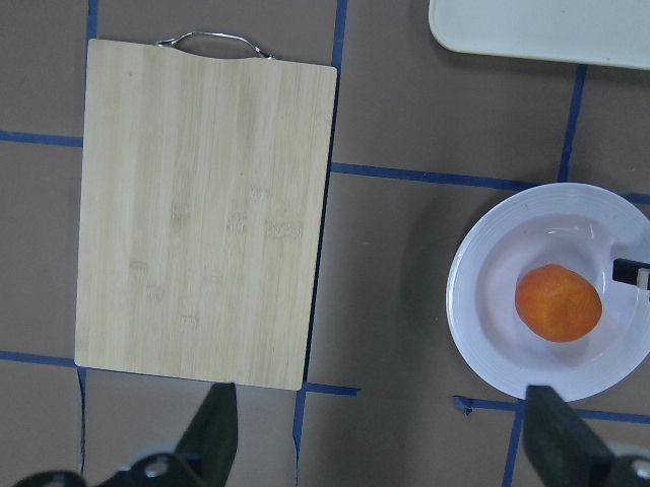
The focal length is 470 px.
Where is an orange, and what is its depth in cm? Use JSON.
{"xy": [559, 303], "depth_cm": 42.5}
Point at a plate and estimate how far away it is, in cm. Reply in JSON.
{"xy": [574, 225], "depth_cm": 46.4}
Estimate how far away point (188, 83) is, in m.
0.461
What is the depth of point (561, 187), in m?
0.445
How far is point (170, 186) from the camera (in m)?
0.475
